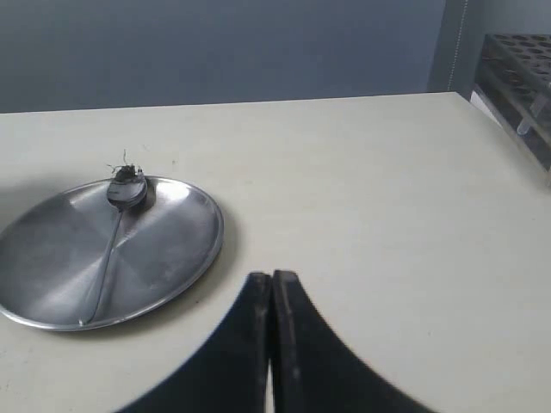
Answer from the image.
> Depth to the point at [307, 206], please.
Approximately 445 millimetres.
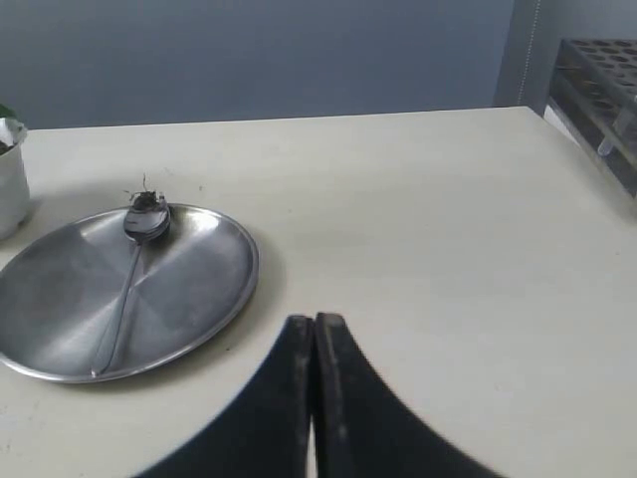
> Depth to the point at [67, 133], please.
Approximately 644 millimetres.
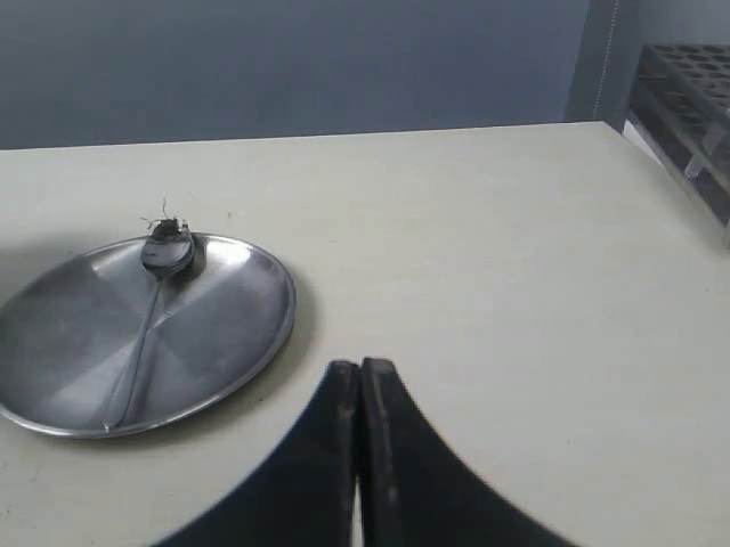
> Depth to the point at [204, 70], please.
Approximately 839 millimetres.
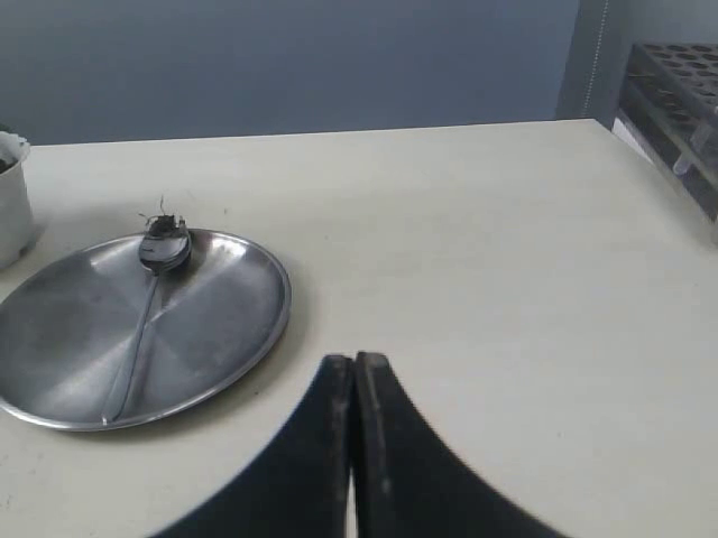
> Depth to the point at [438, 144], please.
Approximately 643 millimetres.
